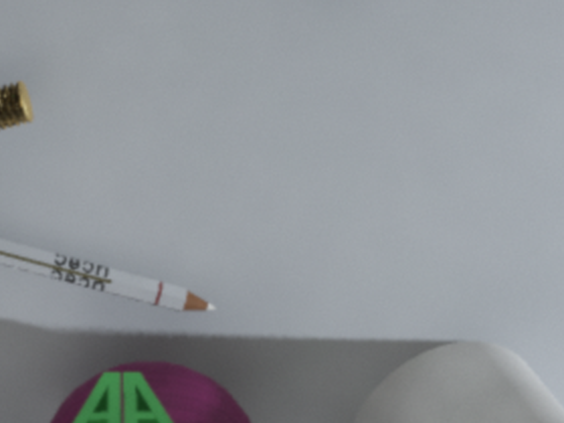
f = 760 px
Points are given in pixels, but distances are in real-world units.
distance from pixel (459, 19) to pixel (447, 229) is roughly 6.6 centimetres
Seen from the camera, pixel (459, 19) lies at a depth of 21.9 centimetres.
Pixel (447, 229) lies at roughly 24.2 centimetres from the camera.
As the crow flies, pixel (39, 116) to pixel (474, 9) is 13.1 centimetres.
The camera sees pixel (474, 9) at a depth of 21.9 centimetres.
